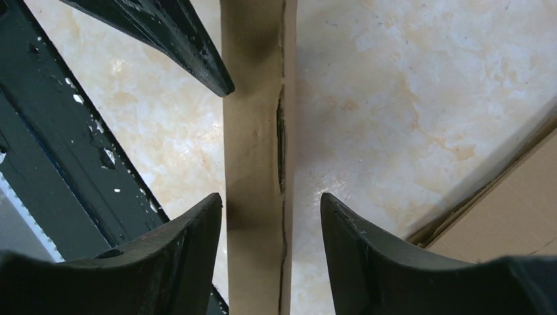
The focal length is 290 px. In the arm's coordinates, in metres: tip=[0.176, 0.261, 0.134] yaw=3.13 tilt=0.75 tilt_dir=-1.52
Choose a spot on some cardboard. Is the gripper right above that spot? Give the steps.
Cardboard: pixel (258, 20)
Going straight down, the gripper lands at: (271, 198)
Error right in the image ~ -0.005 m
Error up in the image ~ 0.084 m
Image right, in the arm's axes = (cos(yaw), sin(yaw)) = (cos(3.13), sin(3.13)) = (-1.000, 0.012)
Image up, in the arm's axes = (-sin(yaw), cos(yaw)) = (-0.012, -1.000)
Move = error right * image right + error up * image up = -0.005 * (-1.000, 0.012) + 0.084 * (-0.012, -1.000) = (0.004, -0.084) m
Goal = tip + move = (0.176, 0.261) + (0.004, -0.084) = (0.180, 0.177) m
Distance to move = sqrt(0.004**2 + (-0.084)**2) = 0.084 m
Lined up (within 0.02 m)? 0.084 >= 0.02, so no
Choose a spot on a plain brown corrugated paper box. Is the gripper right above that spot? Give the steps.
Plain brown corrugated paper box: pixel (505, 226)
Going straight down, the gripper lands at: (271, 198)
Error right in the image ~ 0.188 m
Error up in the image ~ -0.042 m
Image right, in the arm's axes = (cos(yaw), sin(yaw)) = (cos(3.13), sin(3.13)) = (-1.000, 0.012)
Image up, in the arm's axes = (-sin(yaw), cos(yaw)) = (-0.012, -1.000)
Move = error right * image right + error up * image up = 0.188 * (-1.000, 0.012) + (-0.042) * (-0.012, -1.000) = (-0.187, 0.044) m
Goal = tip + move = (0.176, 0.261) + (-0.187, 0.044) = (-0.011, 0.305) m
Distance to move = sqrt((-0.187)**2 + 0.044**2) = 0.192 m
Lined up (within 0.02 m)? 0.192 >= 0.02, so no
